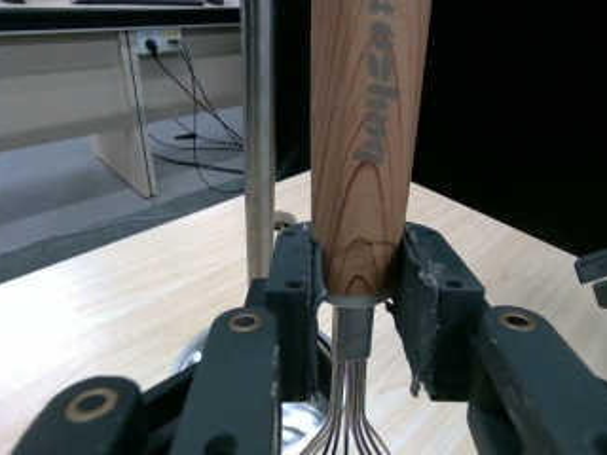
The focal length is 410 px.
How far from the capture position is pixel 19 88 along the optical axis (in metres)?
1.341

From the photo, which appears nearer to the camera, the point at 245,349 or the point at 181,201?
the point at 245,349

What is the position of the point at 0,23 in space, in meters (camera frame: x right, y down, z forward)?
(-0.613, -0.414, 0.861)

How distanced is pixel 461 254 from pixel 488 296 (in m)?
0.074

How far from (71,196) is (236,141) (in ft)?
2.958

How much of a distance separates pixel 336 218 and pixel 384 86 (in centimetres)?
2.9

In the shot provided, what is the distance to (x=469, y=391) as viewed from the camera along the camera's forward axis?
76mm

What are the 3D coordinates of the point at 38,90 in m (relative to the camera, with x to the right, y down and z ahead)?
(-0.862, -0.449, 1.377)

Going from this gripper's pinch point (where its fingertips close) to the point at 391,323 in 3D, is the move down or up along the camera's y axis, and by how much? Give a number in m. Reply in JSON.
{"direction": "down", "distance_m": 0.089}

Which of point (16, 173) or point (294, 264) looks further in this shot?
point (16, 173)

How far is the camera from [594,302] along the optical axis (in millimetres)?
457

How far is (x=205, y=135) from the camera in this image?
7.702 ft

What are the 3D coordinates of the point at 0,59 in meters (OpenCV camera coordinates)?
(-0.910, -0.507, 1.278)

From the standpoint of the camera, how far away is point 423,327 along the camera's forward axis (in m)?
0.080

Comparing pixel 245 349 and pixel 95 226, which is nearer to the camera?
pixel 245 349

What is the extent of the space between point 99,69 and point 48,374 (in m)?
1.418

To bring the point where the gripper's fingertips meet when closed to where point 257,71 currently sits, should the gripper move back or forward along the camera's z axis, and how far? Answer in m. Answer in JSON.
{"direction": "forward", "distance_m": 0.091}

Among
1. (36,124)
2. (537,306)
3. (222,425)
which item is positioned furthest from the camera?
(36,124)

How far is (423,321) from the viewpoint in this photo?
0.080 m

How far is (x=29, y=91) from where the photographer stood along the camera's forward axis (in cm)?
136.2

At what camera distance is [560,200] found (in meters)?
0.983

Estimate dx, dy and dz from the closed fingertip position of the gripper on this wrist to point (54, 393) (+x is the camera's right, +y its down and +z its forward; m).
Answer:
(-0.208, 0.121, 0.213)

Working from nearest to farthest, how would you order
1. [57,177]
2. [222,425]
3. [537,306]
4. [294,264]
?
[222,425], [294,264], [537,306], [57,177]

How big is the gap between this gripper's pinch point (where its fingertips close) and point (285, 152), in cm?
166.3

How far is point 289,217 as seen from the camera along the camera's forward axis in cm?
55.9

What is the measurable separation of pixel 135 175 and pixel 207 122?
0.644 m

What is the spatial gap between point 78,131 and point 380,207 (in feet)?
5.535
